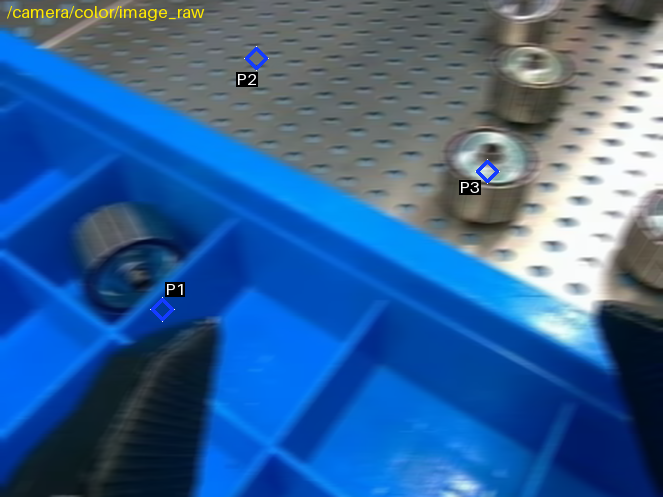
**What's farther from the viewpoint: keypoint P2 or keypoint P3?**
Keypoint P2

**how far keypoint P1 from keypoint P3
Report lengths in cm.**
Around 13.6 centimeters

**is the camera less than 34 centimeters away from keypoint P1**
Yes

